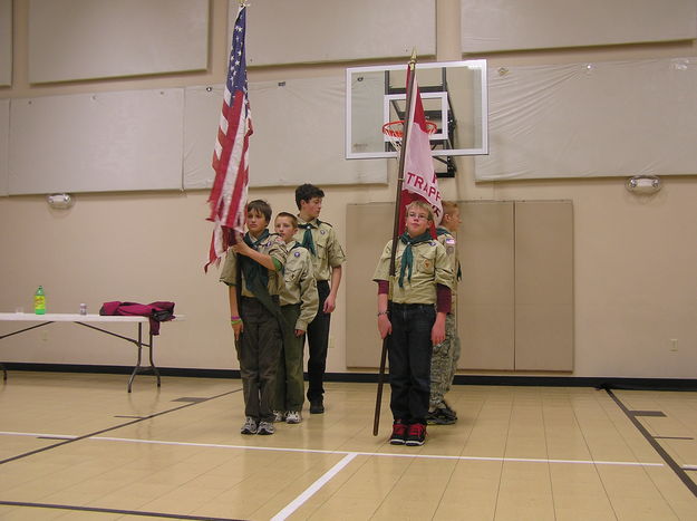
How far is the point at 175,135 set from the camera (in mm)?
7902

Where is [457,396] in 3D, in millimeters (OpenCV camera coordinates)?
(973, 1211, 6191)

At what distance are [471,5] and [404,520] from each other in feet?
19.4

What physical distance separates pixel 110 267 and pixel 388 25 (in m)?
4.14

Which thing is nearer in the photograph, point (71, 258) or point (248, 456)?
point (248, 456)

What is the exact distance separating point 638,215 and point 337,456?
4534mm

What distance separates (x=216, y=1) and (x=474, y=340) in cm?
473

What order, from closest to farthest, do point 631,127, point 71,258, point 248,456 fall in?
point 248,456
point 631,127
point 71,258

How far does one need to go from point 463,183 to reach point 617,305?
1.94 metres

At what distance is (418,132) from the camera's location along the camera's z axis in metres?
4.57

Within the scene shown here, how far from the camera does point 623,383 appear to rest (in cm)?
678

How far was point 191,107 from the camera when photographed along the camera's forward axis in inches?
309

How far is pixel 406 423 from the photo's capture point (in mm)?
4055

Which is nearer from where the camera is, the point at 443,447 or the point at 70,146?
the point at 443,447

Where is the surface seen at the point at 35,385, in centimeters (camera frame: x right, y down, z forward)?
(-308, 123, 684)

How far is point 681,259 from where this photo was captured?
22.2ft

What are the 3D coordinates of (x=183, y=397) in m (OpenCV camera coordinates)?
(-1.44, 1.20, 6.09)

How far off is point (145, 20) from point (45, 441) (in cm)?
553

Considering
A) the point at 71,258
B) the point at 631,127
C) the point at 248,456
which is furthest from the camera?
the point at 71,258

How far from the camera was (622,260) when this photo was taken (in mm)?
6867

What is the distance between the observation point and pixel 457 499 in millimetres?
2939

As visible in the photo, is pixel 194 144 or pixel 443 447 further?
pixel 194 144

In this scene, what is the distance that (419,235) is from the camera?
4.12 m
